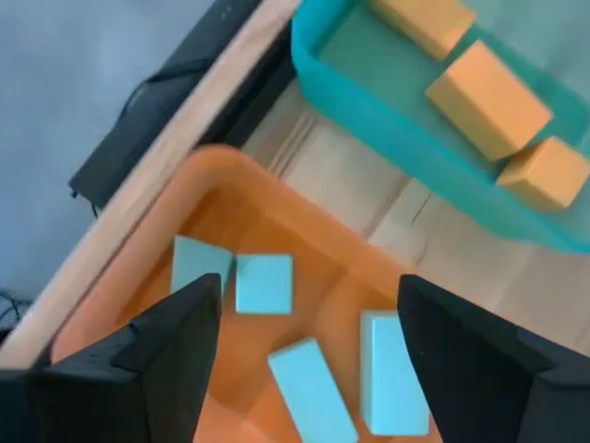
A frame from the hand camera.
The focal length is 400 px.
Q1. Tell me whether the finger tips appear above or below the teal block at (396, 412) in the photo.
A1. above

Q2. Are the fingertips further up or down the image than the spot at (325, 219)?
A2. down

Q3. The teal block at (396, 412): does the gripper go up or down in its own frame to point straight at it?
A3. down

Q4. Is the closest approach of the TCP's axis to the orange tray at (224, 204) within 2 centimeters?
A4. no

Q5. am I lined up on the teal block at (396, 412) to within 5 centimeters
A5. no

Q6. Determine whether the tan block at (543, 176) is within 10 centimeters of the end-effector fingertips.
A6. no

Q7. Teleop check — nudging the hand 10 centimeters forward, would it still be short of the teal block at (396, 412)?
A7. no

